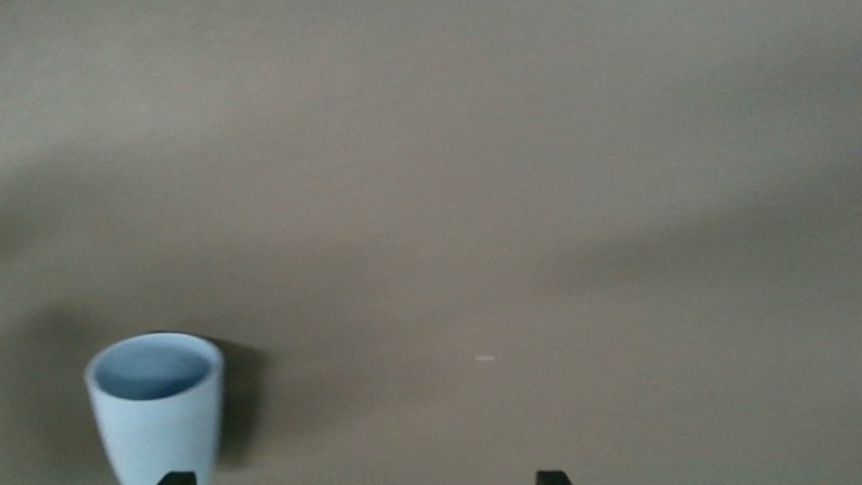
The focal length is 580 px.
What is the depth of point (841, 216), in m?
0.332
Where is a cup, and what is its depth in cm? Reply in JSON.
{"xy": [153, 386], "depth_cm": 39.8}
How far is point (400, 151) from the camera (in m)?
0.339
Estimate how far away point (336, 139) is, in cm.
33.9
